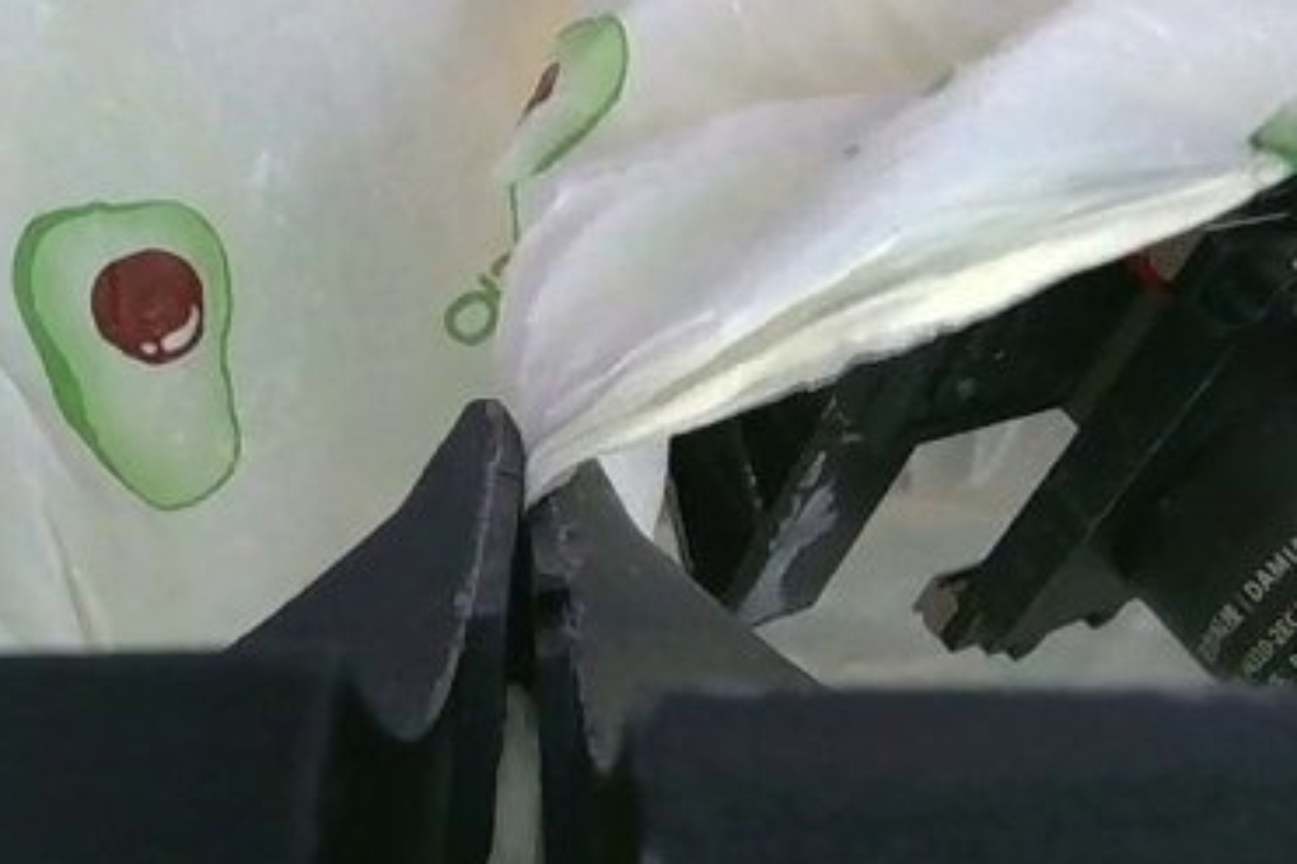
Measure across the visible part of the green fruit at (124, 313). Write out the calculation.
Actual span ≈ 6.6 cm
Edge pixels: (118, 206), (134, 493)
Apparent span = √((134 - 118)² + (493 - 206)²) = 287 px
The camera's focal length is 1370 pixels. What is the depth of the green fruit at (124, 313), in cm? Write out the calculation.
Distance = focal length × actual span / apparent span = 1370 × 6.6 / 287 = 31.5 cm
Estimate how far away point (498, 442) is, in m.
0.137
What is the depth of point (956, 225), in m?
0.154
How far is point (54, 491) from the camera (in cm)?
30.0
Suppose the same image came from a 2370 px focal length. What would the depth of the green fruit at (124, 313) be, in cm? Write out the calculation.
Distance = focal length × actual span / apparent span = 2370 × 6.6 / 287 = 54.5 cm
